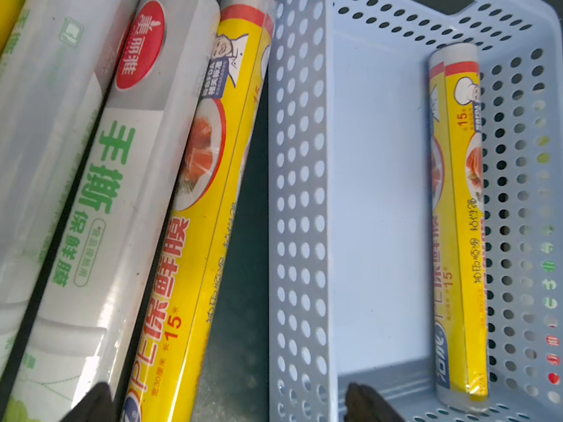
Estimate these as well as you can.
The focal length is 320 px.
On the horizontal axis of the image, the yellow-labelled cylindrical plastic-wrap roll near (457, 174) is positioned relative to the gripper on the right.
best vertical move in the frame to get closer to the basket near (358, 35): up
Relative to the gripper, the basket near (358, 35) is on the right.
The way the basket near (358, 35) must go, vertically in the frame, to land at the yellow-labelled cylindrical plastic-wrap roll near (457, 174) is down.
